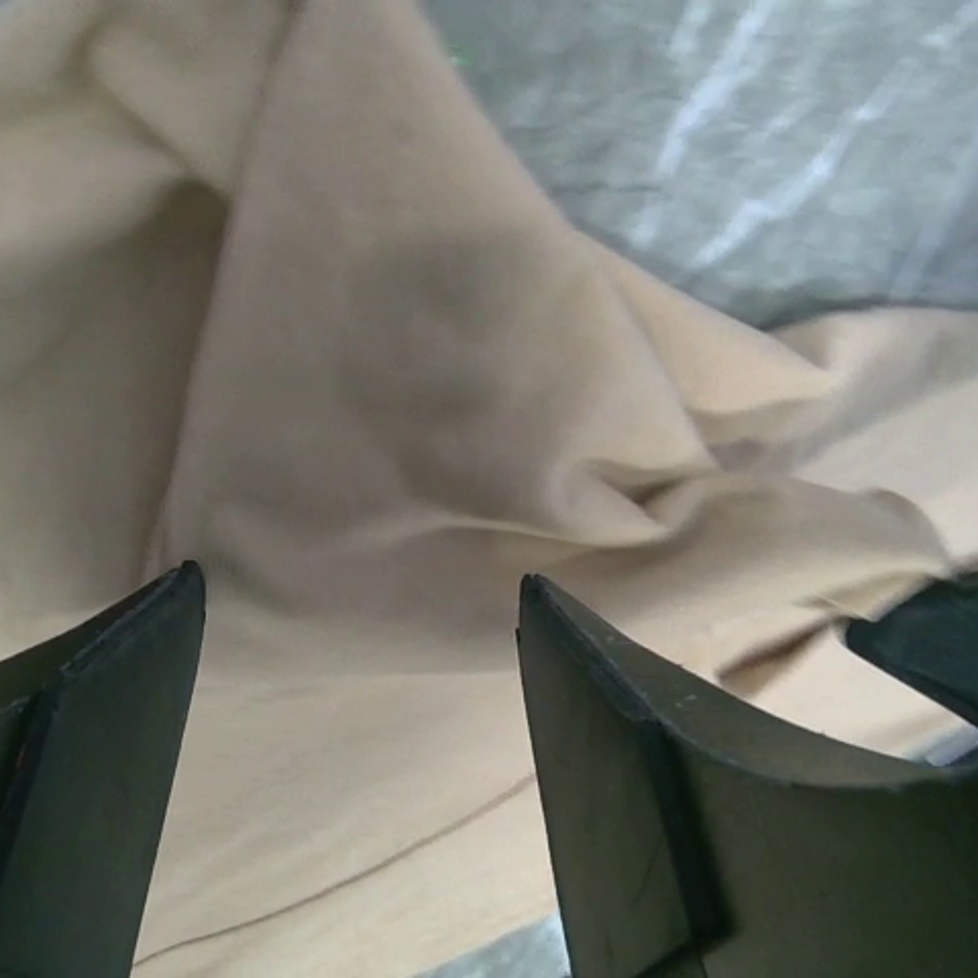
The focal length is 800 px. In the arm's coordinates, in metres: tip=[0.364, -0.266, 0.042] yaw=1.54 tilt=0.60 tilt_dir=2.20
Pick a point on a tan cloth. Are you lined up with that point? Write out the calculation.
Tan cloth: pixel (200, 280)
Where the gripper would land, going straight down: (340, 566)
Offset right in the picture ≈ -0.018 m
Offset up in the picture ≈ 0.055 m
Picture right, in the arm's axes = (cos(yaw), sin(yaw)) = (cos(1.54), sin(1.54)) = (0.031, 1.000)
Picture up, in the arm's axes = (-sin(yaw), cos(yaw)) = (-1.000, 0.031)
Move = offset right × picture right + offset up × picture up = -0.018 × (0.031, 1.000) + 0.055 × (-1.000, 0.031) = (-0.056, -0.016) m
Goal = tip + move = (0.364, -0.266) + (-0.056, -0.016) = (0.308, -0.282) m
Length of the move = √((-0.056)² + (-0.016)²) = 0.058 m
Lined up (within 0.02 m)? 0.058 ≥ 0.02, so no
